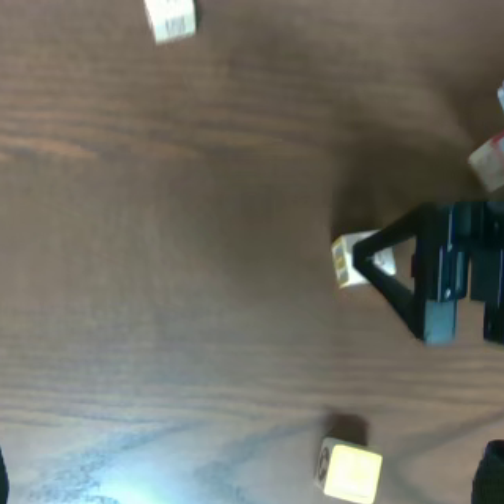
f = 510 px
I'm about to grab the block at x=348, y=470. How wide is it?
3.6 cm
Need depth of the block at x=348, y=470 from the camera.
30.4 cm
